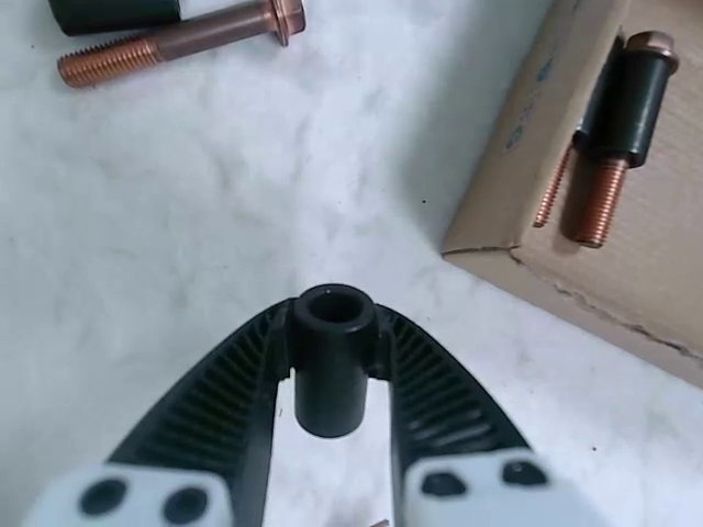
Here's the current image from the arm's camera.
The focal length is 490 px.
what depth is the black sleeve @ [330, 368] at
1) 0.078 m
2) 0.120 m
2) 0.120 m
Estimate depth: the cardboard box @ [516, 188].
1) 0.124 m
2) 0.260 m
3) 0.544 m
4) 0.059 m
1) 0.124 m
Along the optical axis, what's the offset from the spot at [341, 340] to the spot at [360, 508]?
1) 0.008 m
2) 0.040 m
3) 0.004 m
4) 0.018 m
2) 0.040 m
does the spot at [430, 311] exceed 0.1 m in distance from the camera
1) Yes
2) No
1) Yes
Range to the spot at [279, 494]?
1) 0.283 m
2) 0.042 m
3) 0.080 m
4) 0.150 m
4) 0.150 m
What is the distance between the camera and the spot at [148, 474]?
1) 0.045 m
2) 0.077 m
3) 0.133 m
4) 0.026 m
2) 0.077 m
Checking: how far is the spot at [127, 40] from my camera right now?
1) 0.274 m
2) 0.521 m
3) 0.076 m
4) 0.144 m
4) 0.144 m
